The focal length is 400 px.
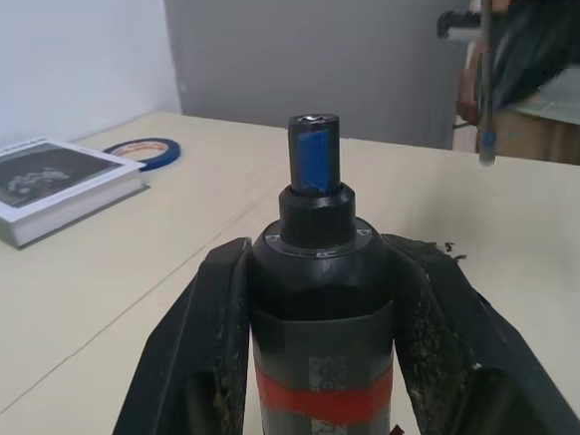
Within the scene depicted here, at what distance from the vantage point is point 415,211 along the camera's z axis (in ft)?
1.328

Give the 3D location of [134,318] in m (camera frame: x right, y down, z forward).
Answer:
(-0.113, 0.074, 0.281)

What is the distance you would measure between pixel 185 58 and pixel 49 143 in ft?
1.225

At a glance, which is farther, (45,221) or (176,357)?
(45,221)

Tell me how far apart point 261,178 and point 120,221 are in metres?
0.175

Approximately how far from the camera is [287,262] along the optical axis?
79mm

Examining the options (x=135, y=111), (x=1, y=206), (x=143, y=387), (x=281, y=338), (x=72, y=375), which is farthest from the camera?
(x=135, y=111)

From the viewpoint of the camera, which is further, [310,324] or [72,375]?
[72,375]

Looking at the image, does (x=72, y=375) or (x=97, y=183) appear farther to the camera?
(x=97, y=183)

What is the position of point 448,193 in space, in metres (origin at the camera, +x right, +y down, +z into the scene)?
(0.178, -0.027, 0.438)

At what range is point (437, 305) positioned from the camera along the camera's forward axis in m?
0.066

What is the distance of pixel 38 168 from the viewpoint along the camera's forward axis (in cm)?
48.3

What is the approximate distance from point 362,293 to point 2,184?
1.663 ft

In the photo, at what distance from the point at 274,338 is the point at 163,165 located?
0.497 m

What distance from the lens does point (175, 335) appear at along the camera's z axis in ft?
0.212

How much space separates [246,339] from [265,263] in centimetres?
1.6

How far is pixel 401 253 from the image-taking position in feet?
0.272

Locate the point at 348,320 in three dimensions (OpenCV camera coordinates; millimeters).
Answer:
(12, 20, 77)

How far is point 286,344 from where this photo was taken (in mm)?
81

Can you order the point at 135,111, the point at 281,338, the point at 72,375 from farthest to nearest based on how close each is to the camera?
the point at 135,111, the point at 72,375, the point at 281,338

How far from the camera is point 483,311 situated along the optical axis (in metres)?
0.065

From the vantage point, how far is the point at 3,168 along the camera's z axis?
0.486 meters

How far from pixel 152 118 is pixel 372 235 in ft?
2.491
